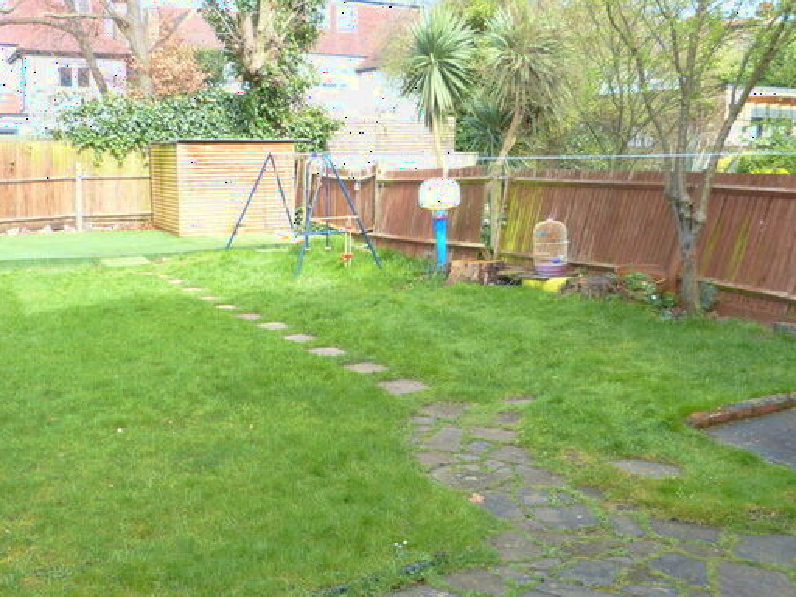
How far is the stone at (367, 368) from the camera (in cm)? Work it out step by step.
Edge pixels: (344, 368), (386, 368)
Physical size: about 34.1 cm
Apparent size = 386 - 344 = 42 px
Focal length: about 790 px
Distance from the camera = focal length * physical size / apparent size = 790 * 34.1 / 42 = 641.4 cm
